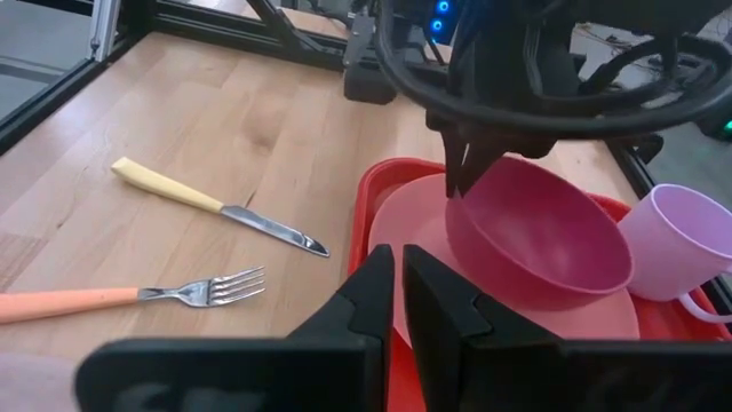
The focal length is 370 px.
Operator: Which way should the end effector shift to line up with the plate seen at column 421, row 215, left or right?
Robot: The answer is right.
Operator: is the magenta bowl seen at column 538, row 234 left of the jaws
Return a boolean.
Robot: False
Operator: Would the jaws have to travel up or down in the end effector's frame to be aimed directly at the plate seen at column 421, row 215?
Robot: To aim directly at the plate seen at column 421, row 215, the end effector must shift, in its own frame, down.
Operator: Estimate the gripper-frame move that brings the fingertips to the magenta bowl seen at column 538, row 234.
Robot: The gripper should go 15.2 cm right, 9.3 cm down and 22.3 cm forward.
